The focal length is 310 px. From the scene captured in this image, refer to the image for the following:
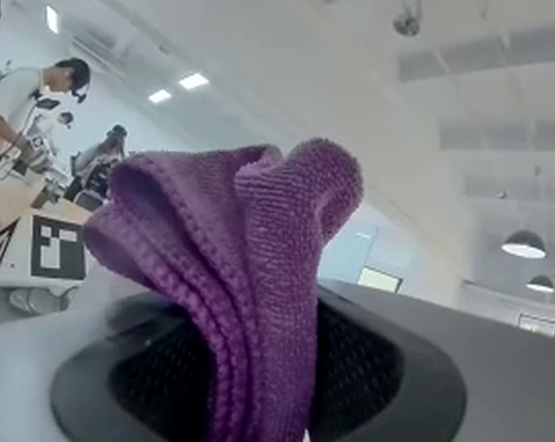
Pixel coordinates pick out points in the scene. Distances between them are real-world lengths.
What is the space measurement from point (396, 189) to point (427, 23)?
2.51 metres

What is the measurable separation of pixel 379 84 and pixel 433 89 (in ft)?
2.70

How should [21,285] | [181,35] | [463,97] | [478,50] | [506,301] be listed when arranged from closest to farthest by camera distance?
[21,285] < [181,35] < [478,50] < [463,97] < [506,301]

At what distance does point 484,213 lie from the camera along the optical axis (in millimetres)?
6091

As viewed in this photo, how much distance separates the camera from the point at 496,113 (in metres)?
3.68

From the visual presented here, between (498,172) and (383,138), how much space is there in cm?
250.0

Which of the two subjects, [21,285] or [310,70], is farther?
[310,70]

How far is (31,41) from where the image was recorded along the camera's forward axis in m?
5.26

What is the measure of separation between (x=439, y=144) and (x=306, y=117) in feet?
10.04

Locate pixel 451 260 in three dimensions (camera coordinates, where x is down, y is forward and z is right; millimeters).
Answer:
(1055, 6718, 3904)

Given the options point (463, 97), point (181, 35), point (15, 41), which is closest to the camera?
point (181, 35)

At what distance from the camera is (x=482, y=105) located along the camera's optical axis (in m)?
3.67

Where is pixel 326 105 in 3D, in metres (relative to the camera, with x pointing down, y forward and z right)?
(-1.319, 3.368, 0.587)

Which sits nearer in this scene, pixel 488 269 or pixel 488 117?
pixel 488 117

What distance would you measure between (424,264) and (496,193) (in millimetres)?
2076

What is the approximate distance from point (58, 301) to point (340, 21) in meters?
3.83

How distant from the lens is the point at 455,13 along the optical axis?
2531mm

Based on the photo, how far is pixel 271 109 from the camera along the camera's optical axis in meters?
2.99

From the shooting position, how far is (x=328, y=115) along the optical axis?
3439 mm

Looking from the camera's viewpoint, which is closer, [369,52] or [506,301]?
[369,52]

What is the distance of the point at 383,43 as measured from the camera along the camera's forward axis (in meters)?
3.44

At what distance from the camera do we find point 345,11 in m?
2.96

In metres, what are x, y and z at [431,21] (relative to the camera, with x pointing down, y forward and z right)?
(-2.151, 2.789, 1.811)
